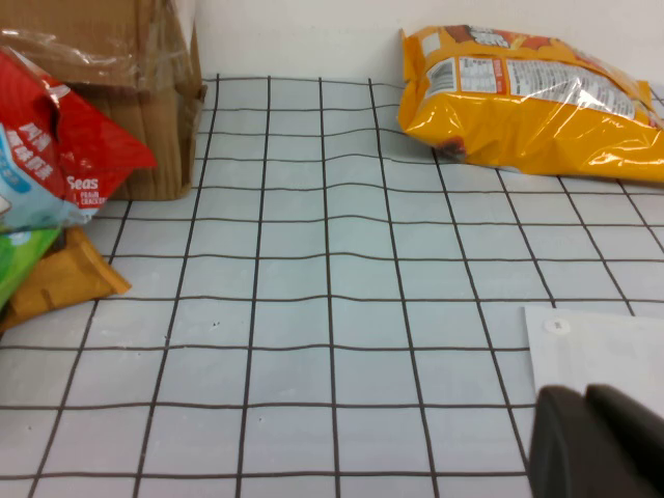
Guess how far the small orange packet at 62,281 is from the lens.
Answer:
Close to 37.9cm.
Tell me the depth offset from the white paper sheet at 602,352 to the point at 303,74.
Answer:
Just about 23.5cm.
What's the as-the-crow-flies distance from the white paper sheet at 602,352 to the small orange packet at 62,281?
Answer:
They're about 33.6cm apart.
